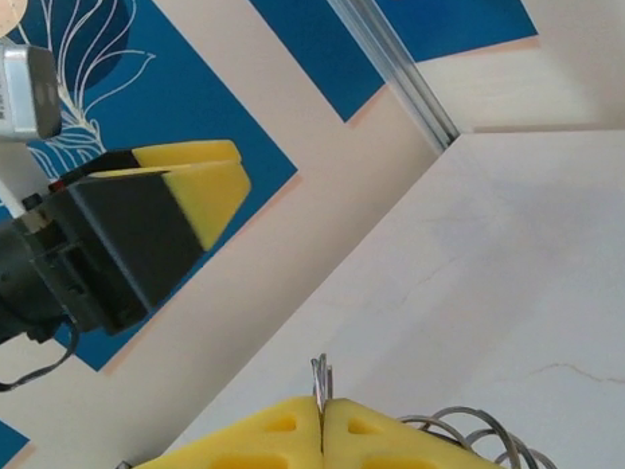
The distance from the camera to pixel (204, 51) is 73.8 cm.
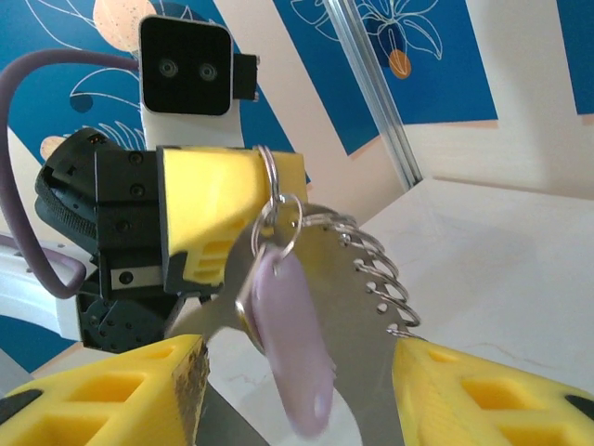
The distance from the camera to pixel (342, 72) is 79.5 cm.
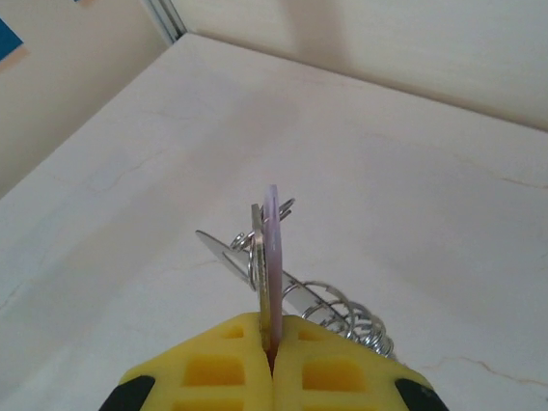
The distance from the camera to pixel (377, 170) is 40.7 cm.
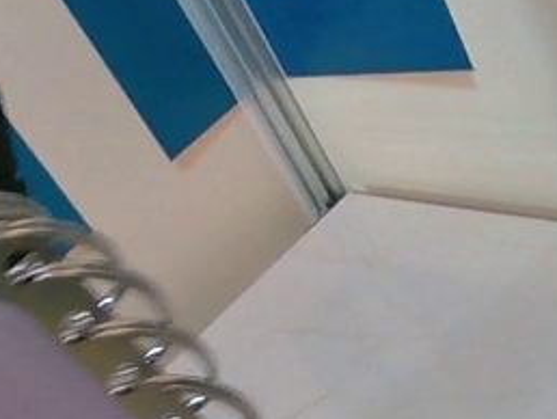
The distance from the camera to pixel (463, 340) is 63.7 cm.
